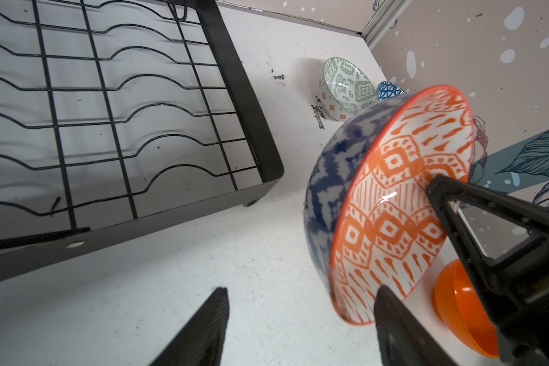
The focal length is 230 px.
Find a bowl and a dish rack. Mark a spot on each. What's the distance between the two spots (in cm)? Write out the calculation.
Bowl: at (374, 232), depth ~ 16.2 cm
Dish rack: at (127, 139), depth ~ 22.4 cm
Gap in the image plane ~ 23.6 cm
Depth gap = 22.4 - 16.2 = 6.2 cm
Straight-line distance = sqrt(gap in the image plane**2 + depth gap**2) = sqrt(23.6**2 + 6.2**2) = 24.4 cm
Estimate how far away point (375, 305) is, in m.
0.094
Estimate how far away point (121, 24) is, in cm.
26.4
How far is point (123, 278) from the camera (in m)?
0.189
